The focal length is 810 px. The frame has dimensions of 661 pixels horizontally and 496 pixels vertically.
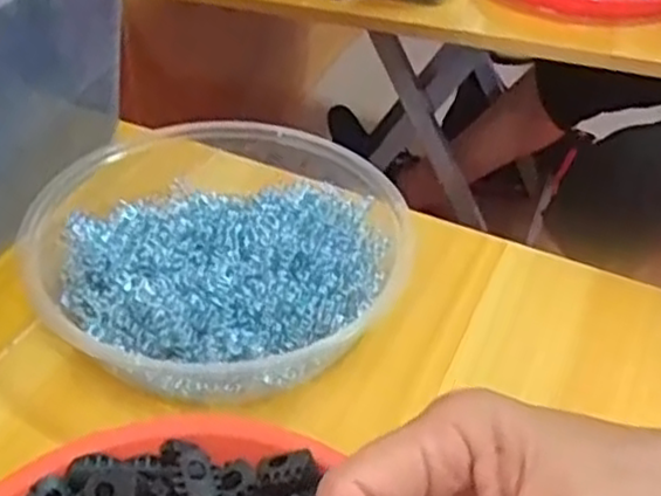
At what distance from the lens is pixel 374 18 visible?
2.526ft

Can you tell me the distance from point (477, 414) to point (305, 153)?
0.264 meters

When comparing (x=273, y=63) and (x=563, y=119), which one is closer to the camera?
(x=563, y=119)

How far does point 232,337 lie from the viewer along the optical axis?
36.8 centimetres

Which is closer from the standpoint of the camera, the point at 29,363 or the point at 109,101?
the point at 29,363

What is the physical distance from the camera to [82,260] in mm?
383

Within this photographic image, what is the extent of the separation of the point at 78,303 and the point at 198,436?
10.3cm

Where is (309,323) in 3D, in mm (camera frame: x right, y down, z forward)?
(-10, 36, 380)

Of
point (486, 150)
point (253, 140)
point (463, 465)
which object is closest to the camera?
point (463, 465)

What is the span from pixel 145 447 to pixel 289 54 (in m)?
1.155

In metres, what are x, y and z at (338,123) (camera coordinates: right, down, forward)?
(0.013, -0.203, 1.317)

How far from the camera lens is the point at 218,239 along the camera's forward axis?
39.9 cm

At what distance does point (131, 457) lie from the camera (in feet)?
1.024

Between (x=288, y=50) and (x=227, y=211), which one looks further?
(x=288, y=50)

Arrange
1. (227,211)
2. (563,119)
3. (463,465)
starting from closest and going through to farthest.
(463,465) < (227,211) < (563,119)

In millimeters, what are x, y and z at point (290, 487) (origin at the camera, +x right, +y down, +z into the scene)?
(-15, 90, 303)

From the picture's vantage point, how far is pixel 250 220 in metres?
0.407

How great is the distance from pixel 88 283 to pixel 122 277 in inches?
0.81

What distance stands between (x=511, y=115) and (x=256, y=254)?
94.0 cm

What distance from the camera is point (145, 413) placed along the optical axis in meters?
0.360

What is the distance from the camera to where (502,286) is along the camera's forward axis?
48.1cm

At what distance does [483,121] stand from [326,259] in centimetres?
92.8

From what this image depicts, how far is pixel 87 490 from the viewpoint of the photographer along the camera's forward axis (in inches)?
11.22
